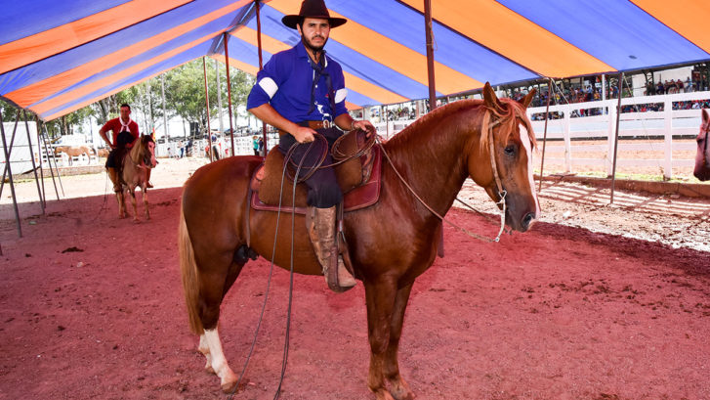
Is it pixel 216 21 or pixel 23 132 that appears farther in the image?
pixel 23 132

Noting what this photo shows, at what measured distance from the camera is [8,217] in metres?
11.8

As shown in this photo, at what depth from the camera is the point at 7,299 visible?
5.37 meters

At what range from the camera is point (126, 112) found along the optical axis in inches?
403

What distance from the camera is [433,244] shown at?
293 centimetres

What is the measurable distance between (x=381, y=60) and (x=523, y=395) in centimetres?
834

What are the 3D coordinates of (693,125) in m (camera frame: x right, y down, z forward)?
(11.03, -2.42, 14.77)

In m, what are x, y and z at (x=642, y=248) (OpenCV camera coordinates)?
(4.08, 0.69, 6.45)

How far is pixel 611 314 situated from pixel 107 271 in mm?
6312

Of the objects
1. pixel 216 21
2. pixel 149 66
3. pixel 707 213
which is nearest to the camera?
pixel 707 213

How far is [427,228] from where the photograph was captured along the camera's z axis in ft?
9.27

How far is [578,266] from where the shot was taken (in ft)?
19.1

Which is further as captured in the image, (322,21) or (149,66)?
(149,66)

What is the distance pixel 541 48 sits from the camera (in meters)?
7.39

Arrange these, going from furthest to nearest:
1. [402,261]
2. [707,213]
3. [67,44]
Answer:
[707,213], [67,44], [402,261]

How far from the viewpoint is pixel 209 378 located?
345 centimetres

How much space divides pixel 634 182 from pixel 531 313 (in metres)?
8.09

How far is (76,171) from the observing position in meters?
24.8

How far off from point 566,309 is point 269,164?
10.8ft

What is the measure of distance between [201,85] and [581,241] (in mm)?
54566

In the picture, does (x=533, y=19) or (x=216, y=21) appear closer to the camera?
(x=533, y=19)

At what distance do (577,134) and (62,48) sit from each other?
41.6ft

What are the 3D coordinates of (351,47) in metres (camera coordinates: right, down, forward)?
(-0.09, -3.33, 9.91)
